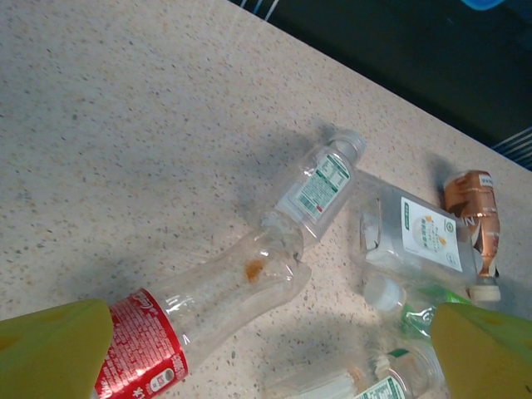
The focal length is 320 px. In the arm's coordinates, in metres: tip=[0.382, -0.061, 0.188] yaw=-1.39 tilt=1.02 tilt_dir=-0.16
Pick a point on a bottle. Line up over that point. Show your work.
Bottle: pixel (170, 324)
Where the gripper would land: (175, 337)
Offset right in the image: about -0.004 m
Offset up in the image: about 0.007 m
Image right, in the arm's axes = (cos(yaw), sin(yaw)) = (cos(-1.39), sin(-1.39)) = (0.180, -0.984)
Image up, in the arm's axes = (-sin(yaw), cos(yaw)) = (0.984, 0.180)
Move = offset right * image right + offset up * image up = -0.004 * (0.180, -0.984) + 0.007 * (0.984, 0.180) = (0.006, 0.005) m
Goal = tip + move = (0.382, -0.061) + (0.006, 0.005) = (0.388, -0.056) m
Distance to move = sqrt(0.006^2 + 0.005^2) = 0.008 m
Already lined up (within 0.02 m)? 0.008 < 0.02, so yes
